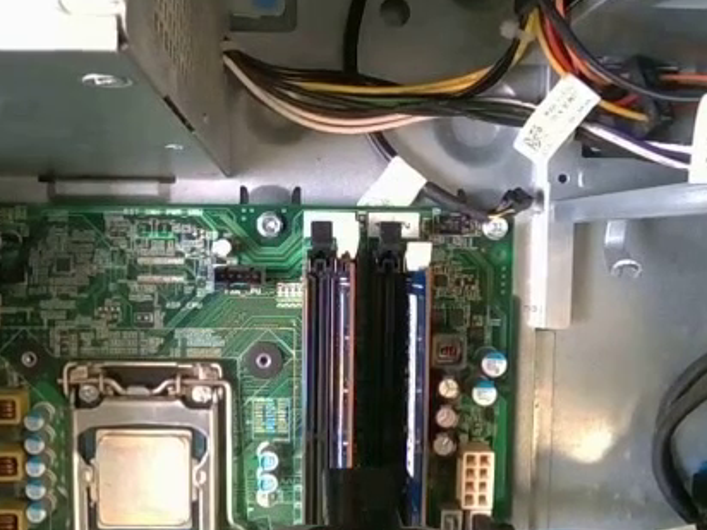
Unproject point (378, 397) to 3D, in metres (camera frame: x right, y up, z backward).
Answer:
(0.007, -0.040, -0.205)

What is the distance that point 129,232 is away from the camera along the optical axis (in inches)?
8.30

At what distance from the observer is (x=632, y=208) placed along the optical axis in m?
0.174

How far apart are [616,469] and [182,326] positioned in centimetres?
16.3

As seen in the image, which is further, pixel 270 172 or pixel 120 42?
pixel 270 172

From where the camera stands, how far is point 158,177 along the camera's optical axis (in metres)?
0.215

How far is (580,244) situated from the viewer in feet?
0.798

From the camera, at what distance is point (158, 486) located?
21.0cm

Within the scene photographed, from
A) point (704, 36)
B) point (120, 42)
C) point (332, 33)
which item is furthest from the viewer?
point (332, 33)

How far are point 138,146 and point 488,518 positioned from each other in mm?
154

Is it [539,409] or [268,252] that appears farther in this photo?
[539,409]

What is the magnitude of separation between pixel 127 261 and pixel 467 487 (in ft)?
0.425

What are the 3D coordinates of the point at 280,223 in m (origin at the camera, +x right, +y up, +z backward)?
(-0.023, 0.013, -0.214)

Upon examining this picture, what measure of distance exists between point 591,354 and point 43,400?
18.7 cm

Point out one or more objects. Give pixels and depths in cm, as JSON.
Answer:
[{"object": "motherboard", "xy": [182, 313], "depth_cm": 21.3}, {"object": "processor socket", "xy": [146, 479], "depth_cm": 20.9}]

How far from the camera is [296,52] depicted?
8.77 inches

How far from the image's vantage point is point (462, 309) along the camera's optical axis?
22.3cm

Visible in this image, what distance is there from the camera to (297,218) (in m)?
0.217
